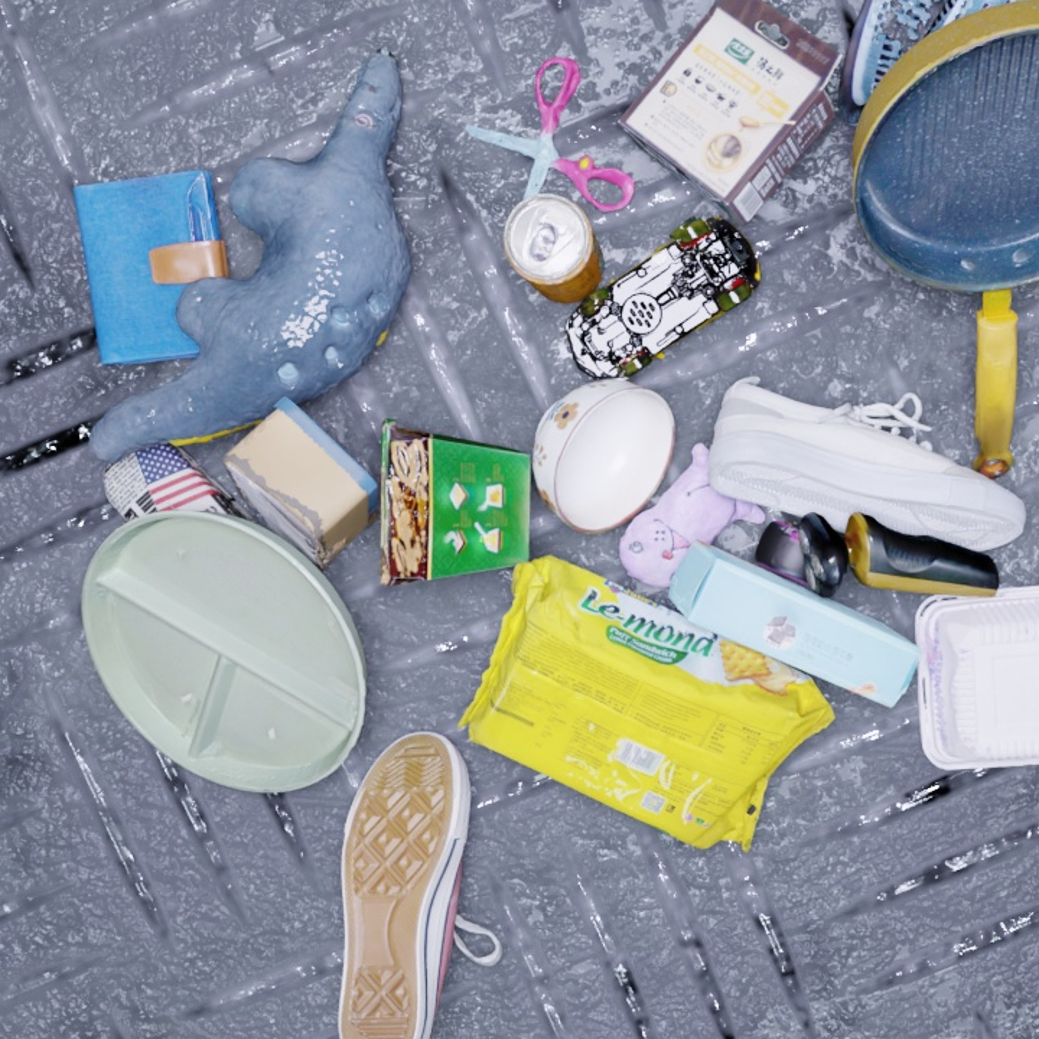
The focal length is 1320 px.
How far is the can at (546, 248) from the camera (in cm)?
91.3
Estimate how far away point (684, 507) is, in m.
0.966
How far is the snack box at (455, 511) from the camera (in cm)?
95.3
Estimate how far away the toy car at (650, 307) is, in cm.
96.8
